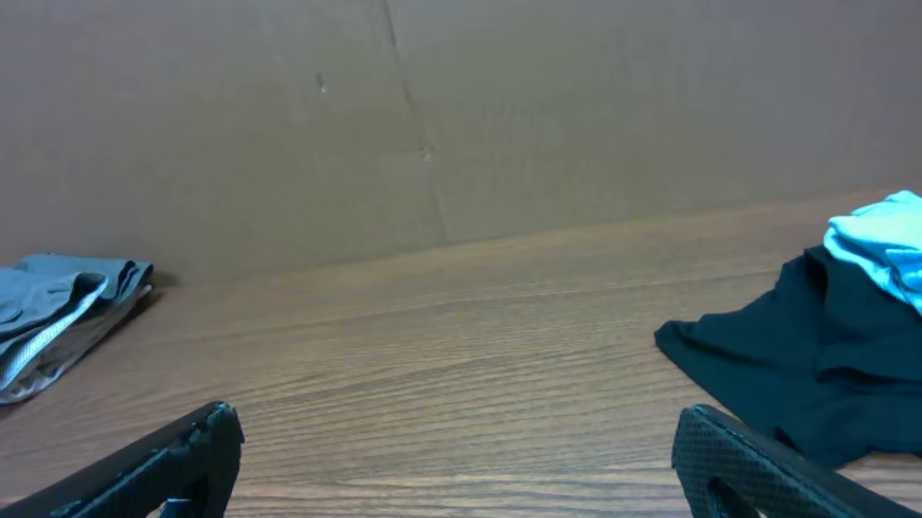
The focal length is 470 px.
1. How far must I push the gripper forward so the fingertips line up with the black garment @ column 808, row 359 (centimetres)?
I'd say 19.7 cm.
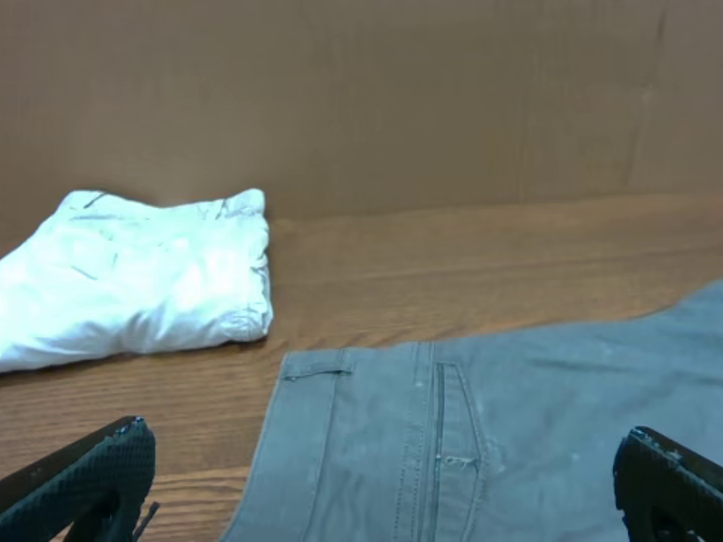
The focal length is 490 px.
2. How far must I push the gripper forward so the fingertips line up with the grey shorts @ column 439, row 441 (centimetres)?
I'd say 15.8 cm.
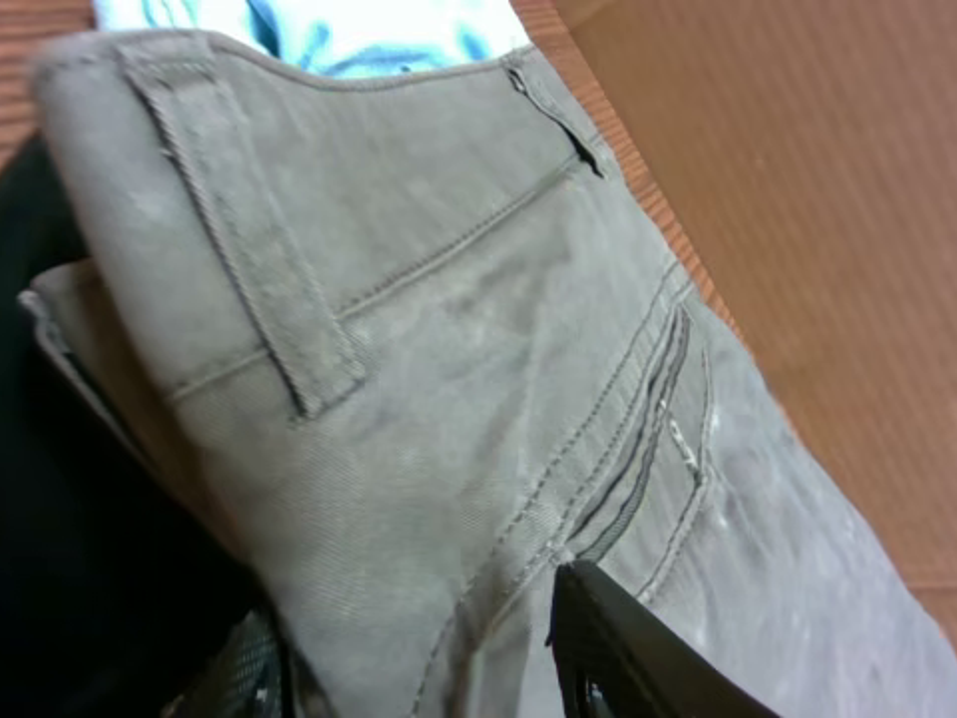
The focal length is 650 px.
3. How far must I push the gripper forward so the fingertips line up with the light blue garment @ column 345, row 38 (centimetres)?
I'd say 11.1 cm.
